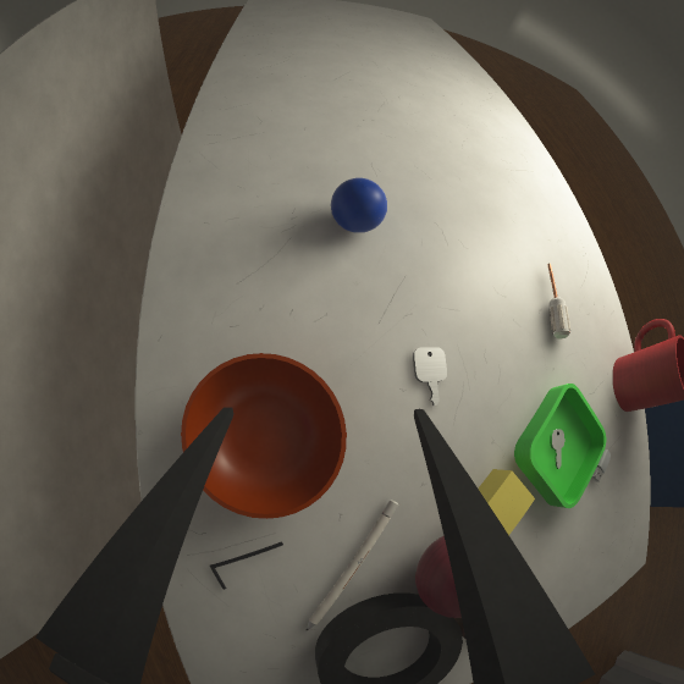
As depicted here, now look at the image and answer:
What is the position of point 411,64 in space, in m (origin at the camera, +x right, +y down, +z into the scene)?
(0.127, -0.512, 0.415)

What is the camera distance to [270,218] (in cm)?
26.0

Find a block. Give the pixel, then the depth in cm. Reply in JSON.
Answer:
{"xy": [506, 497], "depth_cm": 19.6}

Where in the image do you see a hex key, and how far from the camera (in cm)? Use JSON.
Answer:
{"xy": [238, 558], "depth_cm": 17.6}

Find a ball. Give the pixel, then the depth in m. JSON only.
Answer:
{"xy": [358, 205], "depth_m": 0.228}

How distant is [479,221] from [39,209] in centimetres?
63.8

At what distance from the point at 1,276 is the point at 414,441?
1.789 ft

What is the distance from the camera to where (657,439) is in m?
1.021

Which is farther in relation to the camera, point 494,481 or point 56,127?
point 56,127

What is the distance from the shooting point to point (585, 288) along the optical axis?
310 millimetres

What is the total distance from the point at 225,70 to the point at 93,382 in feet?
2.026

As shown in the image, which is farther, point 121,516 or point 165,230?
point 121,516

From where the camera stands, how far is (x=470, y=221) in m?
0.300

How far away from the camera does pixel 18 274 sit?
28.2cm

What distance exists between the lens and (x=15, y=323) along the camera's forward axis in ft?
0.918

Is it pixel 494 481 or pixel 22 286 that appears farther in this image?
pixel 22 286

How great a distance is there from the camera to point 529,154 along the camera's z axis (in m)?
0.379

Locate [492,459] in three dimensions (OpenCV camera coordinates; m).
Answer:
(0.125, 0.097, 0.229)

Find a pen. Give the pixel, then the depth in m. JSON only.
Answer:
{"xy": [353, 564], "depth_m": 0.184}

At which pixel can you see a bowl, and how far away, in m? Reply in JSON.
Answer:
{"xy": [269, 435], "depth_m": 0.205}

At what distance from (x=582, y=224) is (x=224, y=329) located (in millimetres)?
490

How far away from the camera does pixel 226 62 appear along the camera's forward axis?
340 millimetres
